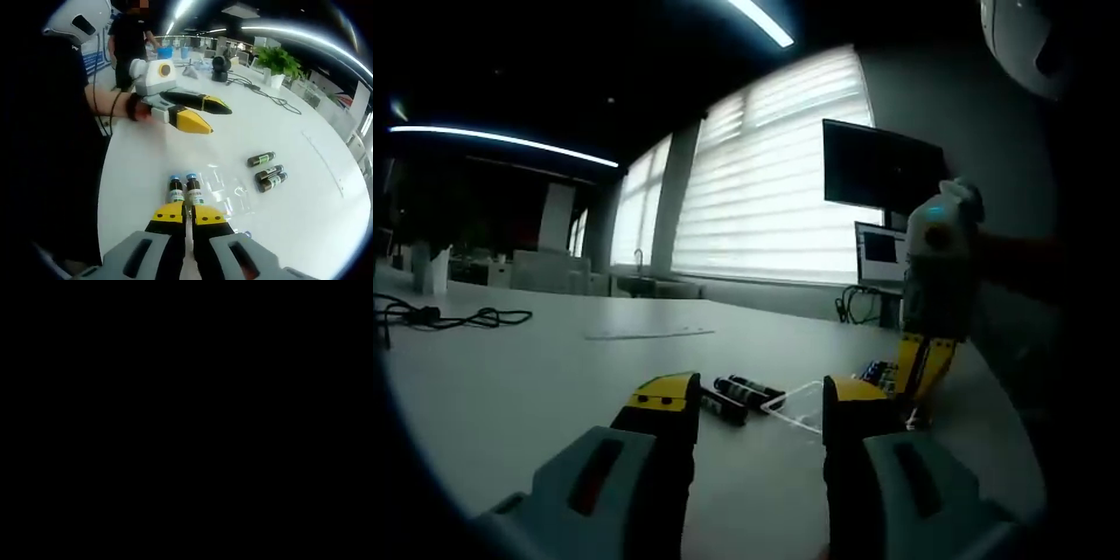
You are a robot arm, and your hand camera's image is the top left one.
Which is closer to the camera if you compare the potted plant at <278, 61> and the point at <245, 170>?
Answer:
The point at <245, 170>.
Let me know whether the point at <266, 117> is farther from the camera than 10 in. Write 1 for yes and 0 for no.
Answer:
1
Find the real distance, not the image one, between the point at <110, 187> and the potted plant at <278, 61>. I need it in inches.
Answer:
36.3 in.
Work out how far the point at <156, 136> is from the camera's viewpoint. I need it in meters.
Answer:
0.248 m.
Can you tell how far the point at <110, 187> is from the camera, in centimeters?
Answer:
16.1 cm.
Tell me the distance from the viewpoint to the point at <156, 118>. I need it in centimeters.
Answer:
18.2 cm.
